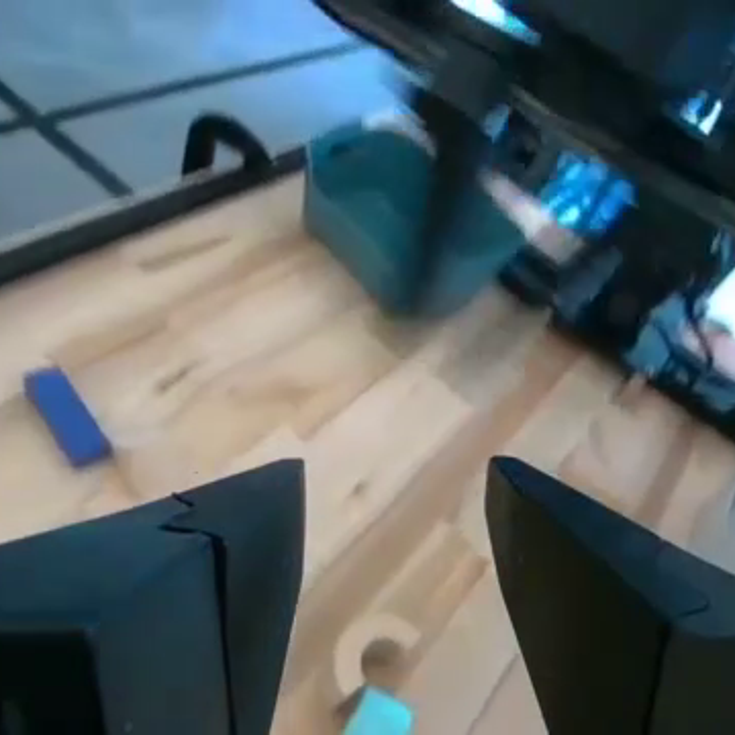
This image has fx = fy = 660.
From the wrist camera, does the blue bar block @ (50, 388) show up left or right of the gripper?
To center on the blue bar block @ (50, 388), the arm must translate left.
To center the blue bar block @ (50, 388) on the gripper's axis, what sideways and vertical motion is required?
The sideways and vertical offset from the gripper's axis to the blue bar block @ (50, 388) is 0.203 metres left and 0.105 metres down.
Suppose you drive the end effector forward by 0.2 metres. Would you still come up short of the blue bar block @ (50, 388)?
yes
